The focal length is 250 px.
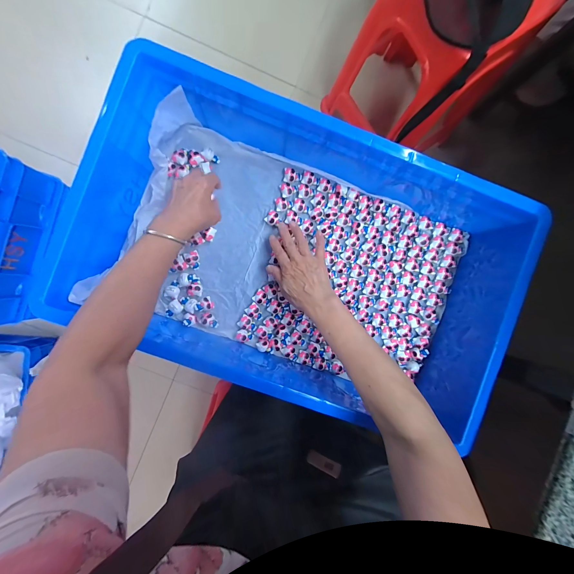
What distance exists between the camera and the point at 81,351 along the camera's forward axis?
0.792ft

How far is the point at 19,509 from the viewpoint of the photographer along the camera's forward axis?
152 millimetres

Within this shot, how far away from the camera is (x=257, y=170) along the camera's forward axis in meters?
0.488

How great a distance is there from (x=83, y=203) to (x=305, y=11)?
49.14 inches

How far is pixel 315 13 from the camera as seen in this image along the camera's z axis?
1.008 meters

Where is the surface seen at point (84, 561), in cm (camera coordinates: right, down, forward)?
(-11.1, 15.1, 13.9)

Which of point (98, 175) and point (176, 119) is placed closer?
point (98, 175)

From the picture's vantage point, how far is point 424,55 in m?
0.591

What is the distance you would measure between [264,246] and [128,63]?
0.315m

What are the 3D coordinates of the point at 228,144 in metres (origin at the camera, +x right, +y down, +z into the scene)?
(-0.109, -0.264, 0.472)

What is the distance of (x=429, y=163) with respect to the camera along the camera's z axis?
37.9 cm

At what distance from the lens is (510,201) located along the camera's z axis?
377mm

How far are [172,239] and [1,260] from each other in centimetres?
53.9

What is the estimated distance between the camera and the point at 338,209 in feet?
1.628

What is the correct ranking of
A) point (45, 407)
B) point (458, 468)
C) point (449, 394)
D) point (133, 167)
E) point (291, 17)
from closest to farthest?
point (45, 407) < point (458, 468) < point (133, 167) < point (449, 394) < point (291, 17)

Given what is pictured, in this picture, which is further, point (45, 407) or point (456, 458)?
point (456, 458)

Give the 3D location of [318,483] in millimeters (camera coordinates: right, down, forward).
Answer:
(54, 341, 439)

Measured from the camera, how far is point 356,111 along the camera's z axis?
2.799 ft

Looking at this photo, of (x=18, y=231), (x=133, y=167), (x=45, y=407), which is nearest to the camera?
(x=45, y=407)

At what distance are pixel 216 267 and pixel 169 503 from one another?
36.8 centimetres

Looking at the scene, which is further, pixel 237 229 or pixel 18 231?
pixel 18 231

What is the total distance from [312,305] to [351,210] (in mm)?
219

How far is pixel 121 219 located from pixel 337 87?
83.3cm
